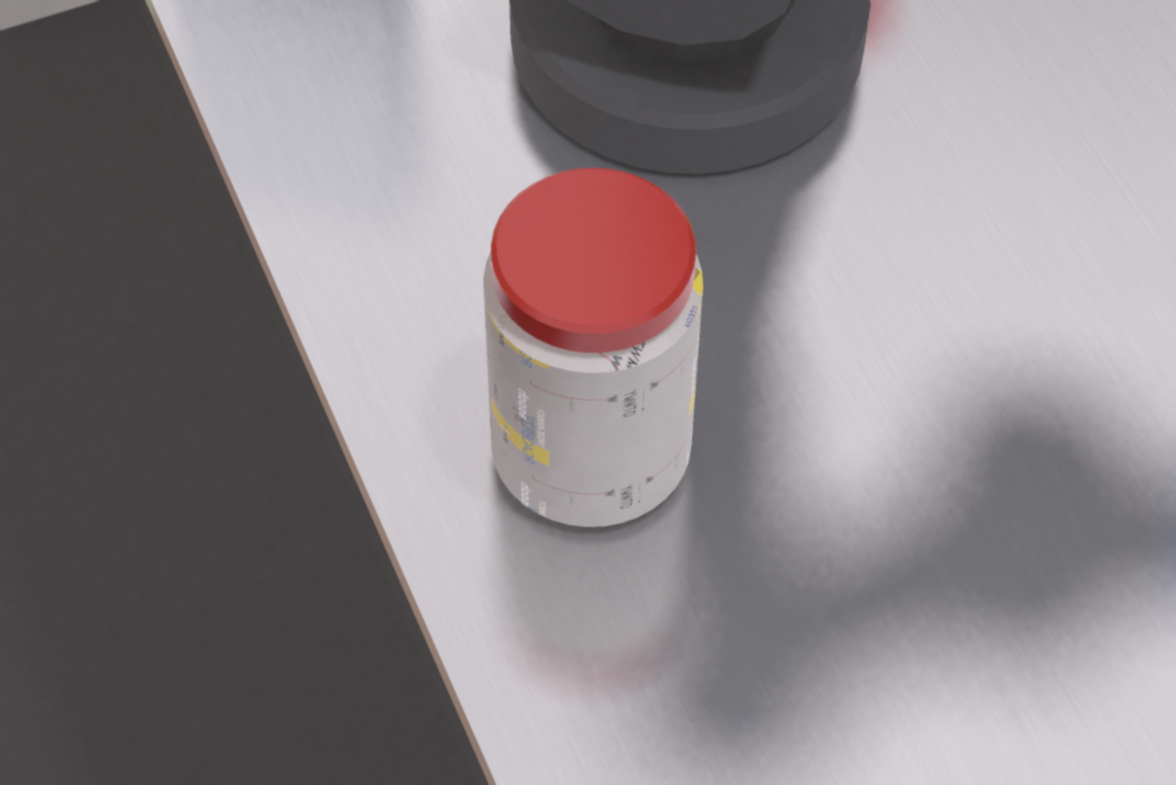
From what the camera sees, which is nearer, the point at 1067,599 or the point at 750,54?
the point at 1067,599

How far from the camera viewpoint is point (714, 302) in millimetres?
973

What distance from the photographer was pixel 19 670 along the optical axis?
1.693 metres

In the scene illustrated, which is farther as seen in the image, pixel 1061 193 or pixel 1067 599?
pixel 1061 193

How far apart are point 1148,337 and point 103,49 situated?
1.199m

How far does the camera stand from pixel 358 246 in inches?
38.83

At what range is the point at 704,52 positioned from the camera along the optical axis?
988 mm

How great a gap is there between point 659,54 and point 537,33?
49mm

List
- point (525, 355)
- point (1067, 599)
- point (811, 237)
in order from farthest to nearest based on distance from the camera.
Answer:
point (811, 237), point (1067, 599), point (525, 355)

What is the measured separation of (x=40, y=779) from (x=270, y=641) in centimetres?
17.2

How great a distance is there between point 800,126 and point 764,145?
0.016 metres

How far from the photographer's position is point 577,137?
1007mm

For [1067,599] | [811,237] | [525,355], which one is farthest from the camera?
[811,237]

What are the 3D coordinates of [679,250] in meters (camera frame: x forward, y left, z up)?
(0.832, -0.029, 0.046)

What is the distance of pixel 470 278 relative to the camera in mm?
978

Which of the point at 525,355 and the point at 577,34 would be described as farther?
the point at 577,34

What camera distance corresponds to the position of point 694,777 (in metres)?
0.866

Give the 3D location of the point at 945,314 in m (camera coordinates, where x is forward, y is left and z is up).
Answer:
(0.970, -0.135, 0.029)

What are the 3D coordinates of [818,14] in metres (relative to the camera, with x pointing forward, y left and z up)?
(1.006, -0.090, 0.147)

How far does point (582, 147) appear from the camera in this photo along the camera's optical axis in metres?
1.013

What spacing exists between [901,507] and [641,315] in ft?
0.514

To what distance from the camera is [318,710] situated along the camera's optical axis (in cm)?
167.8

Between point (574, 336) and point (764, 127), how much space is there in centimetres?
20.0
